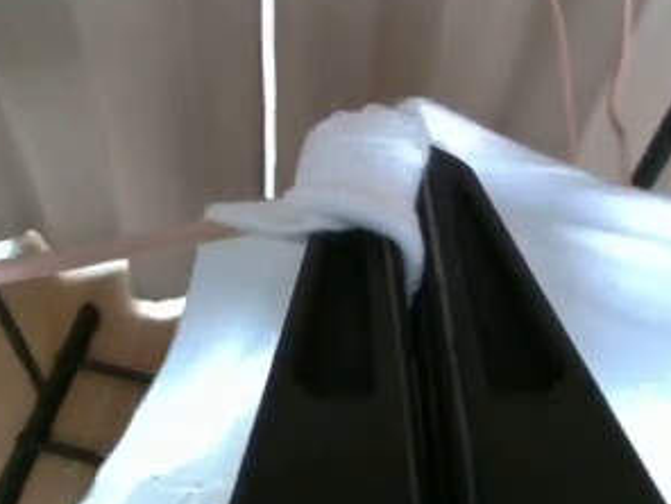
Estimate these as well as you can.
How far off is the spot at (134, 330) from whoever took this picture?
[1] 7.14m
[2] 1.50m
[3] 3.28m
[2] 1.50m
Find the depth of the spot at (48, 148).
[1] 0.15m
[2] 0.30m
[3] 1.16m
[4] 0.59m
[3] 1.16m
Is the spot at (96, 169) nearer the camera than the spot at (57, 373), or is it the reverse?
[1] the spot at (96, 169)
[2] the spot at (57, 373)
[1] the spot at (96, 169)
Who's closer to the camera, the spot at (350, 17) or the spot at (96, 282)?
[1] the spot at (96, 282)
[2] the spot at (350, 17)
[2] the spot at (350, 17)
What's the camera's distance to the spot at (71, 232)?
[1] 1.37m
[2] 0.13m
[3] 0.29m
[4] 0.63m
[1] 1.37m
